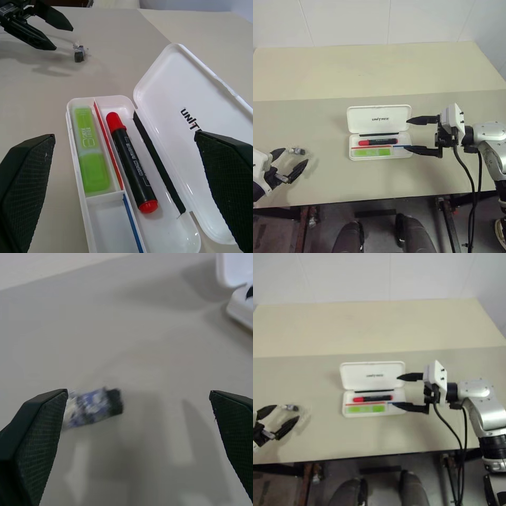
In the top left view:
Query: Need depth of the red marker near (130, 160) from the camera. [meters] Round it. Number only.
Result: 0.22
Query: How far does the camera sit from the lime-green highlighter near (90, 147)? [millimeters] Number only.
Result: 222
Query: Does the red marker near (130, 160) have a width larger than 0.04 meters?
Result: no
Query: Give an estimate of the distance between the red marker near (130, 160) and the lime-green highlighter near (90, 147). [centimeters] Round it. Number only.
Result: 4
